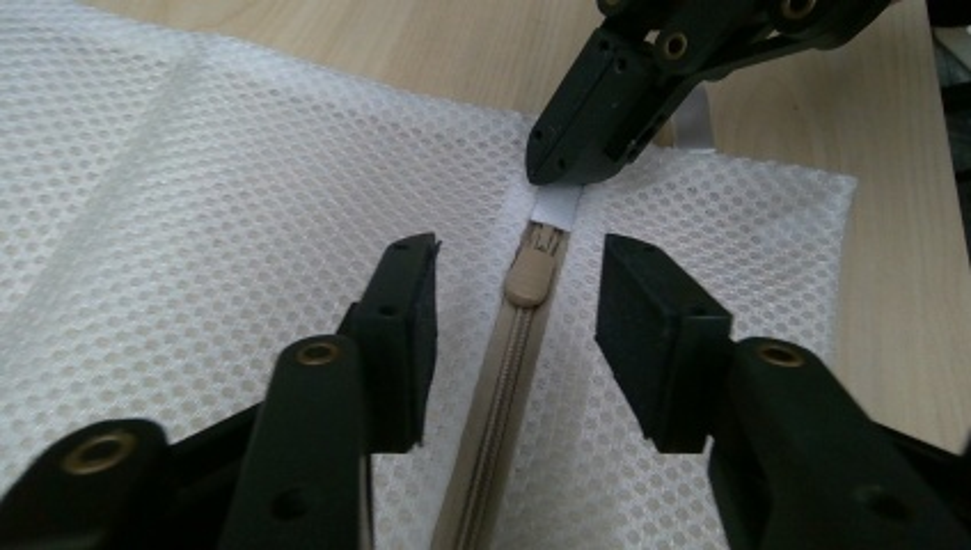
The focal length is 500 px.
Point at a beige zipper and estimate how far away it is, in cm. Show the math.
Pixel: (504, 402)
Endpoints: (477, 381), (525, 395)
Apparent size = √((525 − 477)² + (395 − 381)²) = 50 px
Physical size ≈ 1.2 cm
Distance from the camera = focal length × physical size / apparent size = 500 × 1.2 / 50 = 12.0 cm
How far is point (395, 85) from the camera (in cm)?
15.6
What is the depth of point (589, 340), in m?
0.127
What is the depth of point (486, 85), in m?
0.160
